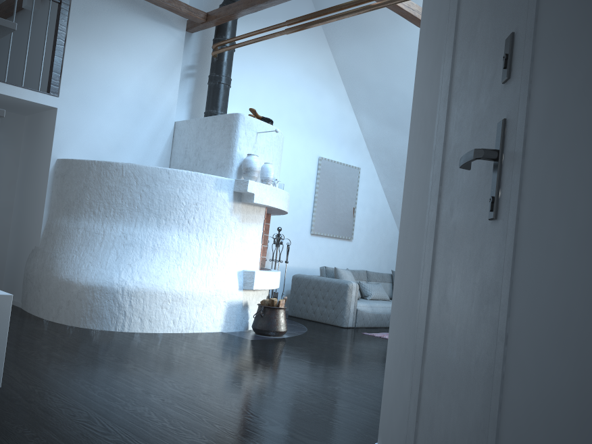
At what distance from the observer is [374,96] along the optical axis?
929cm

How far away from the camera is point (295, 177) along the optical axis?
8.87 meters

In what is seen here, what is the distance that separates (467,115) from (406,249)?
3.09 ft

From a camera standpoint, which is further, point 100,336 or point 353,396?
point 100,336

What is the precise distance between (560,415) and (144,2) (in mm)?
6941

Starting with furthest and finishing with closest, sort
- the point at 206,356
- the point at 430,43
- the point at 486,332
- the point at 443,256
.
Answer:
the point at 206,356
the point at 430,43
the point at 443,256
the point at 486,332

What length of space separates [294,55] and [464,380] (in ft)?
25.9

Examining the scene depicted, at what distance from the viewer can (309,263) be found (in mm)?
9148

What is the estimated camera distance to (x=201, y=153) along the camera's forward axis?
673cm

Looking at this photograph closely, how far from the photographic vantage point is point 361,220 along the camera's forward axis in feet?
32.7

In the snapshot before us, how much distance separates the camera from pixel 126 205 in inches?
232

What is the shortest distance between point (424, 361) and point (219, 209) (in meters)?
4.49

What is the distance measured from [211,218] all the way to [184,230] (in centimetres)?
31

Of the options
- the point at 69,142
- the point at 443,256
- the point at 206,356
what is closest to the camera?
the point at 443,256

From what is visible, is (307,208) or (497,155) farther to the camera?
(307,208)

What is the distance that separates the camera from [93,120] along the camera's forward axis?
6481mm

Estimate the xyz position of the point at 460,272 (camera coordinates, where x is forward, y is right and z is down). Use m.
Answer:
(1.56, 0.43, 0.13)

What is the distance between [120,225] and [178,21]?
9.13 ft

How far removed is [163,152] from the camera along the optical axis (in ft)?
23.3

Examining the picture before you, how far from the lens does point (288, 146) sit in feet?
28.7

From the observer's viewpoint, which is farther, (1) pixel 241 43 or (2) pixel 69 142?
(1) pixel 241 43

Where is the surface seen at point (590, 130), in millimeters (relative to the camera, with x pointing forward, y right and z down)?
(867, 424, -132)

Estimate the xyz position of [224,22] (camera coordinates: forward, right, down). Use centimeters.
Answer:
(706, -85, -234)
